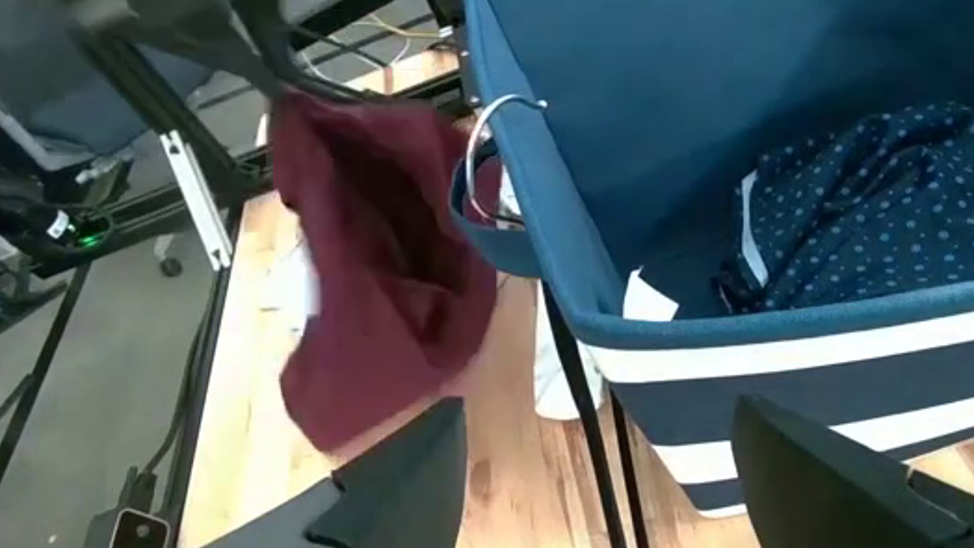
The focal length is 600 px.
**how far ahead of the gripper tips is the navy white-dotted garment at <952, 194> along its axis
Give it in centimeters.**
25.3 cm.

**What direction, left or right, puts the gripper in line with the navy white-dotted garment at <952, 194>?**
Right.

